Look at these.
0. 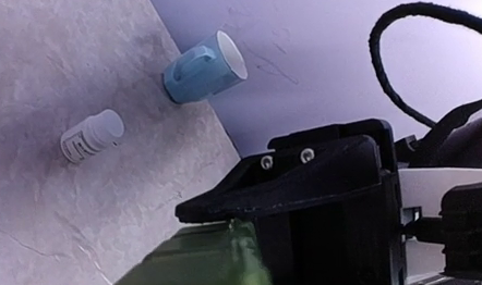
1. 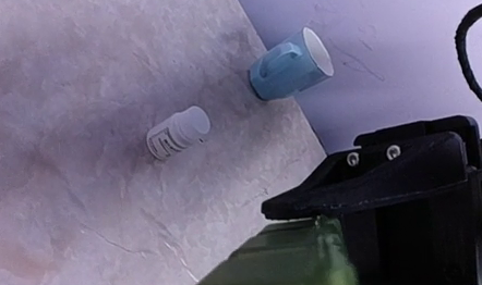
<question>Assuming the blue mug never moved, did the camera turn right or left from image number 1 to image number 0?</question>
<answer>right</answer>
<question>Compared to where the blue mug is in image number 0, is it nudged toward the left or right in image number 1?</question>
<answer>right</answer>
